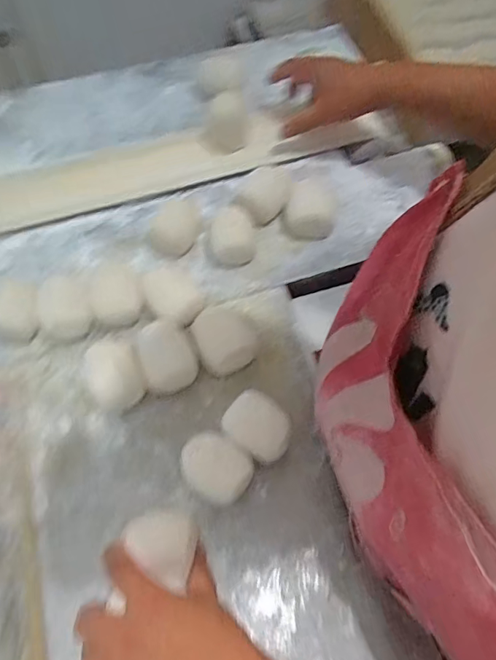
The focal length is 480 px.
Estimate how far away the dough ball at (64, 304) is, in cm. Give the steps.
Edge pixels: (64, 275), (64, 341)
Physical size ≈ 6.7 cm
Apparent size = 341 - 275 = 66 px
Distance = focal length * physical size / apparent size = 480 * 6.7 / 66 = 48.7 cm
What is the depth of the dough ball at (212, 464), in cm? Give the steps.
Edge pixels: (186, 443), (245, 491)
Physical size ≈ 6.6 cm
Apparent size = sqrt((245 - 186)^2 + (491 - 443)^2) = 76 px
Distance = focal length * physical size / apparent size = 480 * 6.6 / 76 = 41.7 cm
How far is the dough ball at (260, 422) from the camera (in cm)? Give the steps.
Edge pixels: (232, 403), (286, 450)
Physical size ≈ 6.4 cm
Apparent size = sqrt((286 - 232)^2 + (450 - 403)^2) = 72 px
Distance = focal length * physical size / apparent size = 480 * 6.4 / 72 = 42.7 cm
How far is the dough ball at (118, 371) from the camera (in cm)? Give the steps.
Edge pixels: (114, 338), (114, 412)
Physical size ≈ 6.9 cm
Apparent size = 412 - 338 = 74 px
Distance = focal length * physical size / apparent size = 480 * 6.9 / 74 = 44.8 cm
